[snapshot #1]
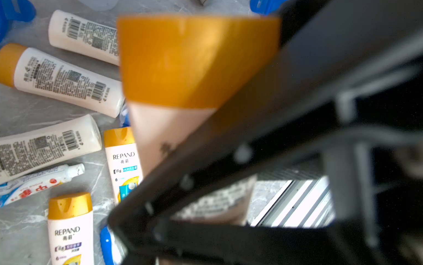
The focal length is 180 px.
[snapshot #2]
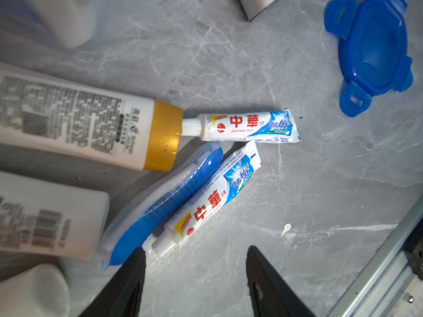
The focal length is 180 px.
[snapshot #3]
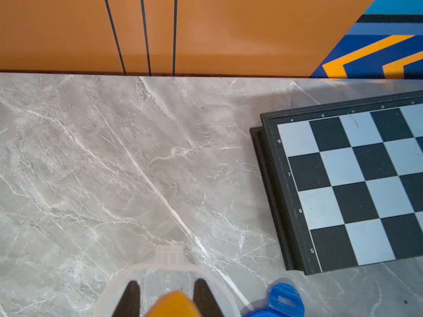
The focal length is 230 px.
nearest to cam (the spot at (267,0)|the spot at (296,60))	the spot at (267,0)
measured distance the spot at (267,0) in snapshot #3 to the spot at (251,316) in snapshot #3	299 mm
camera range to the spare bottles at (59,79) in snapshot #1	175 mm
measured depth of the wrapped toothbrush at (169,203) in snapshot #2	120 mm
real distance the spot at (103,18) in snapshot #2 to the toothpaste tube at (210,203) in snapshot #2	133 mm
